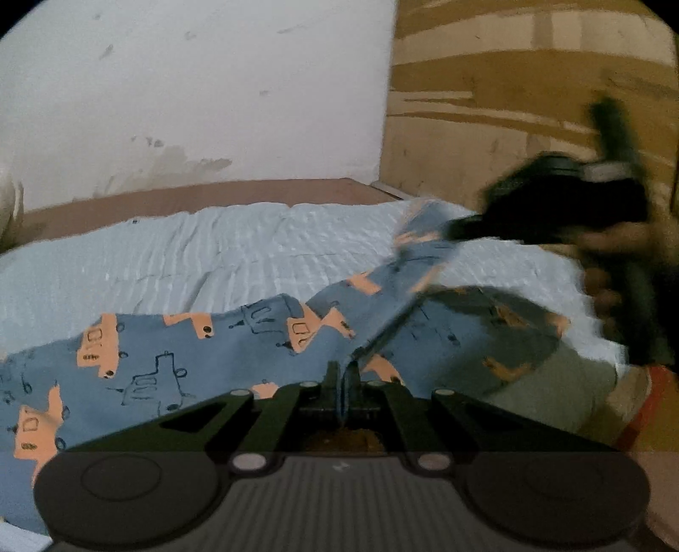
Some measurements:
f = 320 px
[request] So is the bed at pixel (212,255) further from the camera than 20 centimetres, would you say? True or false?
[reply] True.
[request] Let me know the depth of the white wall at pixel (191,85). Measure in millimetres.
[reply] 1023 millimetres.
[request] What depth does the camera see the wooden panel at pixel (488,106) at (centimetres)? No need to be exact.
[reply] 81 centimetres.
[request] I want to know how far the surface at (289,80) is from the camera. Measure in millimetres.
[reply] 1168 millimetres.
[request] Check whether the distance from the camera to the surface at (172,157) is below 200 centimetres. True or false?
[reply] True.
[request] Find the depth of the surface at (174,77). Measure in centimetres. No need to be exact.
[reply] 97 centimetres.
